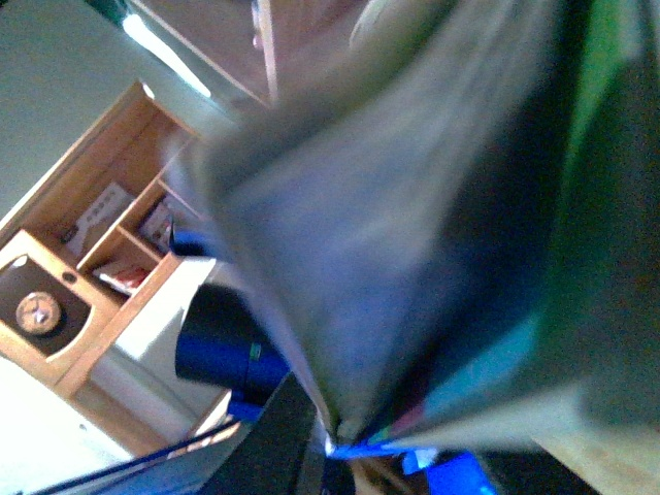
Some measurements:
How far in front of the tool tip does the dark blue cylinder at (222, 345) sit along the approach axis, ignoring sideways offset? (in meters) 0.072 meters.
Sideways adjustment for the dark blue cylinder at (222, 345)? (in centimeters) 6.0 centimeters to the left.
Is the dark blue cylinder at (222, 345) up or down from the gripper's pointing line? Down.
